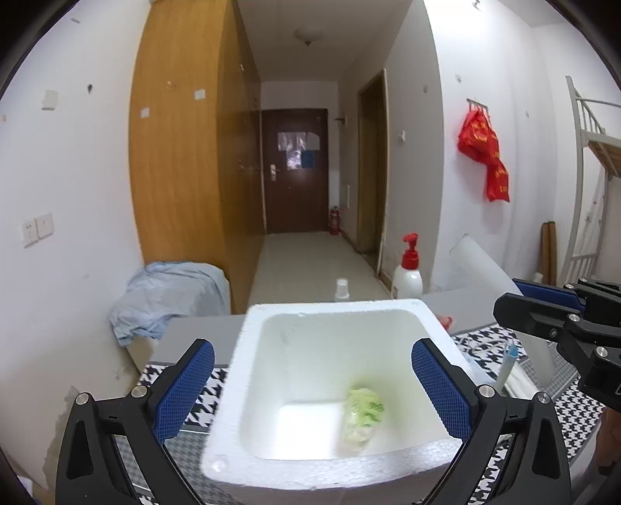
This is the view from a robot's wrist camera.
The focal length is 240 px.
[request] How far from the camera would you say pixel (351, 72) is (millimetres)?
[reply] Close to 2312 millimetres.
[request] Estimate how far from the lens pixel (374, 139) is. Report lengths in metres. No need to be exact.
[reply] Close to 2.37 metres.
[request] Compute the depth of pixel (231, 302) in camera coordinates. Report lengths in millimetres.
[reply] The depth is 1452 millimetres.
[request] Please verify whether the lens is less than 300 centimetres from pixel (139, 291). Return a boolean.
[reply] true
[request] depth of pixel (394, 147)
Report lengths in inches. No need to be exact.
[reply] The camera is 67 inches from pixel (394, 147).
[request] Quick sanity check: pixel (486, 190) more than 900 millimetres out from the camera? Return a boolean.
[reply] true
